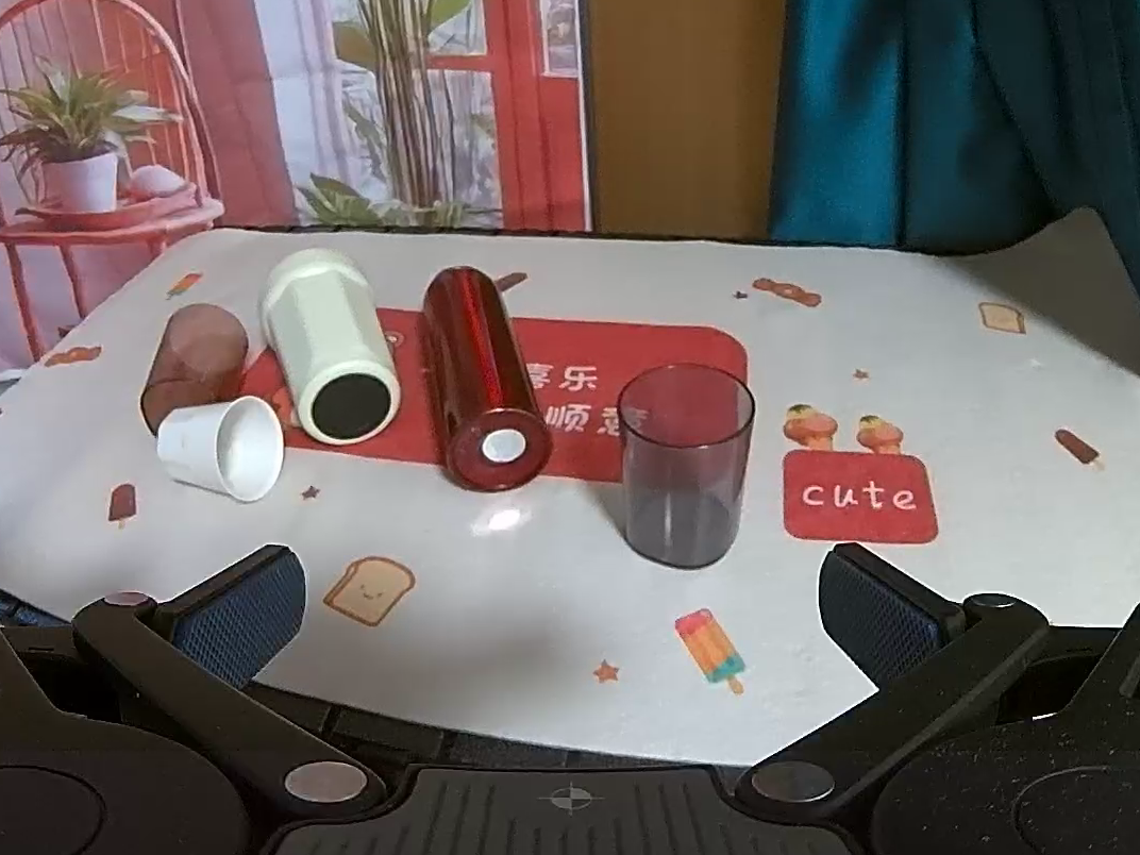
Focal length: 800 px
- the dark translucent cup at <684, 418> estimated length: 11 centimetres
- the dark translucent cup at <684, 418> grip opening: 6 centimetres
- the small white cup at <229, 447> camera distance: 46 centimetres
